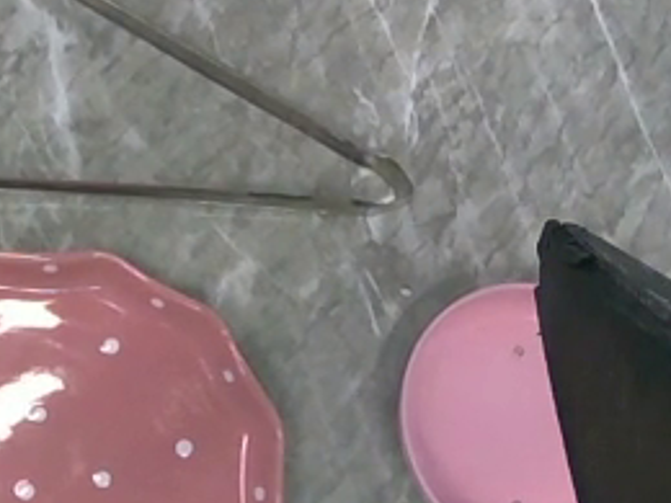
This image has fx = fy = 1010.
[request] Can you tell how far the point at x=55, y=442 is from the camera? Give it in cm. Digits only.
[reply] 40.5
[request] Estimate the distance between the camera and the pink dotted plate at x=83, y=501. Give it in cm. Digits only.
[reply] 40.5
[request] Range to the small round pink lid at x=483, y=424? Give it in cm. Digits only.
[reply] 44.3
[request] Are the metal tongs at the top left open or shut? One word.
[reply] Open
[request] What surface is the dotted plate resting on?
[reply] The plate is on a grey marbled surface.
[request] Judging from the image, how far is the pink dotted plate at x=83, y=501 from the small round pink lid at x=483, y=424? Give it in cm. Digits only.
[reply] 16.7
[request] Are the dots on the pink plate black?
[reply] No, the dots on the plate are white.
